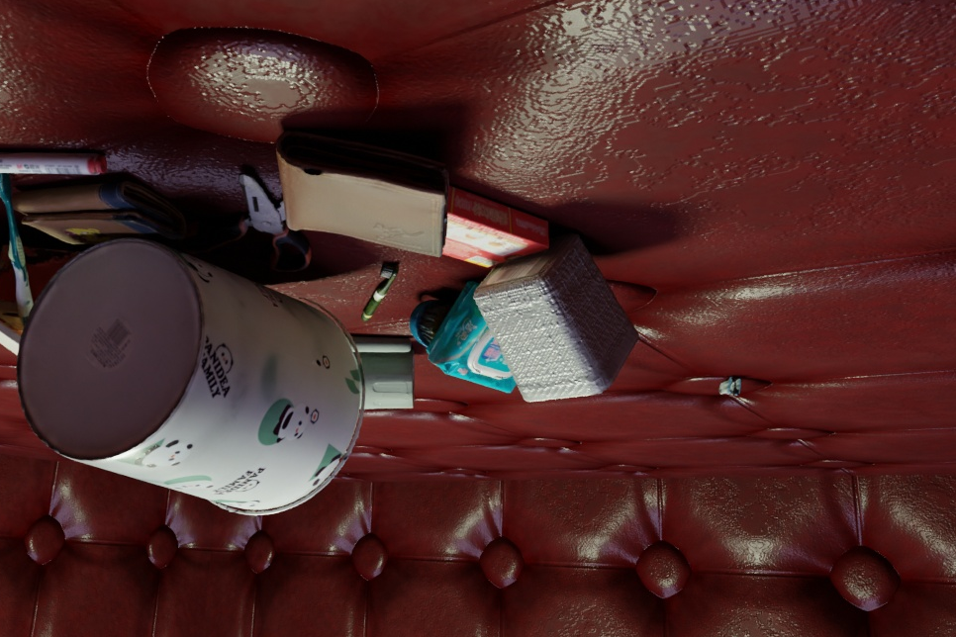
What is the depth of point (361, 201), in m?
0.62
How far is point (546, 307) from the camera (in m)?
0.74
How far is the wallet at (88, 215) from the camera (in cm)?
74.5
